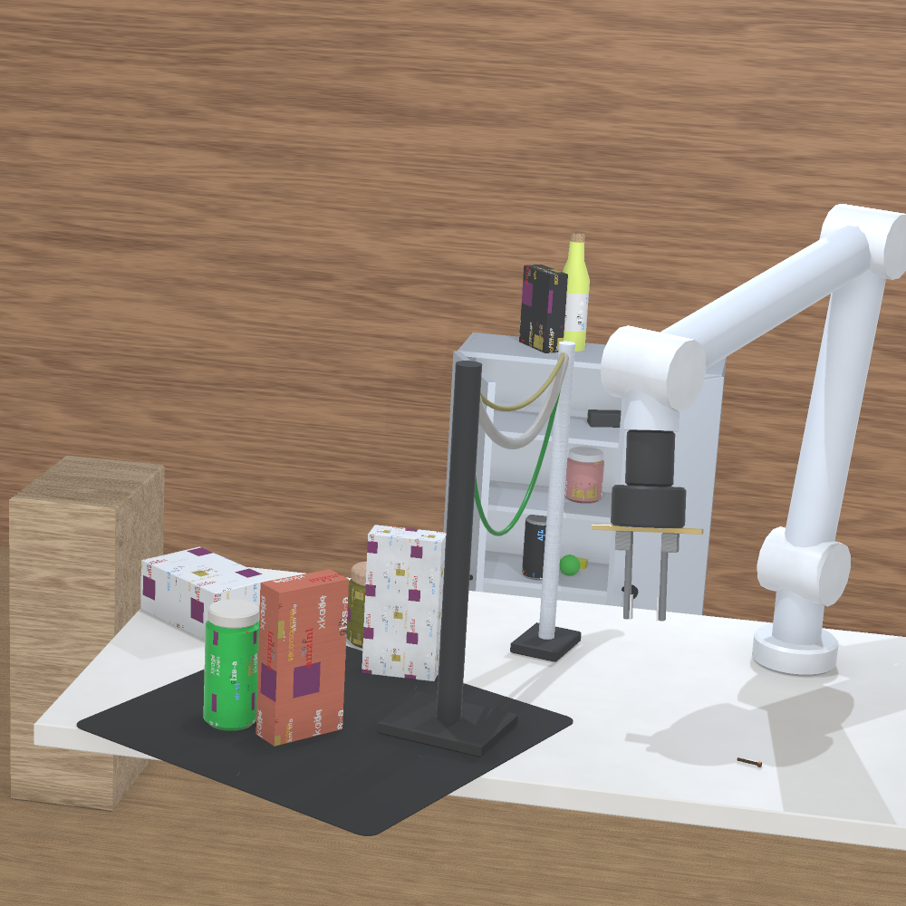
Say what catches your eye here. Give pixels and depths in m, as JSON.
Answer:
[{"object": "jar", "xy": [231, 664], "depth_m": 2.281}]

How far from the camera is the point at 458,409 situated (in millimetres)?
2230

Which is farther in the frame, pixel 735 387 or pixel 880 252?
pixel 735 387

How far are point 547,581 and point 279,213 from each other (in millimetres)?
2321

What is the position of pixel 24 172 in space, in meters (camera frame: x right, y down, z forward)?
(-1.007, -0.660, 4.809)

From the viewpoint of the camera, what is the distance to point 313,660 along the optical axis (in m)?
2.277

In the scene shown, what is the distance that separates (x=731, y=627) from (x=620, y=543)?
48.5cm

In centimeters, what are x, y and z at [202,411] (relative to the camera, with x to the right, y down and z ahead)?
(-59.9, -9.9, 488.6)

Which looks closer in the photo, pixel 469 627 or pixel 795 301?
pixel 795 301

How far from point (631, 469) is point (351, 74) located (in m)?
2.521

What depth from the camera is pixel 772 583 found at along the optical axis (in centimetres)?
257.3

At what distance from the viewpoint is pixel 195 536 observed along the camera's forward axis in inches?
195.82

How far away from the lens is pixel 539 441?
13.679ft

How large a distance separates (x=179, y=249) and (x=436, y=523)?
88.2 cm

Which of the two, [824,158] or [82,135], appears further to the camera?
[82,135]

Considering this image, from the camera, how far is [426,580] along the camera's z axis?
96.41 inches

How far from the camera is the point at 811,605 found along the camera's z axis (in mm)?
2563

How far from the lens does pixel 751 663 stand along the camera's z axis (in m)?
2.601
